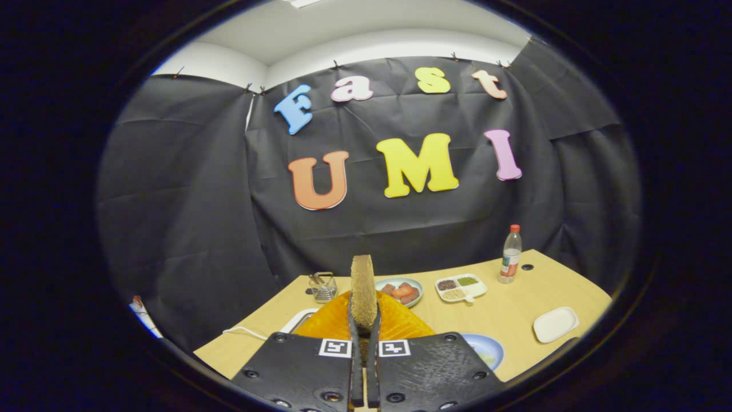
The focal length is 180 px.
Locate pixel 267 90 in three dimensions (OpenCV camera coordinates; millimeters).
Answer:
(-734, -961, 854)

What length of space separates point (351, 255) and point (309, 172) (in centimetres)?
52.1

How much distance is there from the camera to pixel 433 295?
0.53 meters

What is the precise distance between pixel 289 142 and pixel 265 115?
320 mm

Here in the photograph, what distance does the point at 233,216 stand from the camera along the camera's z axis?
74.5cm

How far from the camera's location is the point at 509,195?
746mm

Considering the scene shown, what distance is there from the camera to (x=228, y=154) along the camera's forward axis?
724mm

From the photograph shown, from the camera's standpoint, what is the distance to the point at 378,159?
844mm

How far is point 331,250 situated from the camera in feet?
2.92

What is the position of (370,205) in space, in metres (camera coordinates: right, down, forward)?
(-0.003, -0.024, 0.859)

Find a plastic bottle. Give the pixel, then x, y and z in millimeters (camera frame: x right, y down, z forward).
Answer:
[510, 254], at (450, 166, 451)

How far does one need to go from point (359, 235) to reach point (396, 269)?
26.6 centimetres

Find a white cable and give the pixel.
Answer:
(255,334)

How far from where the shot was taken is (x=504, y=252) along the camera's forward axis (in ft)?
1.58

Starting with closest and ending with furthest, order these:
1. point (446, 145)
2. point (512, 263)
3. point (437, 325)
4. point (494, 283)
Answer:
point (437, 325)
point (512, 263)
point (494, 283)
point (446, 145)

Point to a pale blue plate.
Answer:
(486, 348)

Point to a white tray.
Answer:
(555,323)

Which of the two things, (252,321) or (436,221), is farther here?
(436,221)

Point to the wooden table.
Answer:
(503,311)

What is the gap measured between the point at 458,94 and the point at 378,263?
1.14 m

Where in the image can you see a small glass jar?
(324, 286)

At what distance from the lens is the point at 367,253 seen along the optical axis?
2.848ft

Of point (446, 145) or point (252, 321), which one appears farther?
point (446, 145)
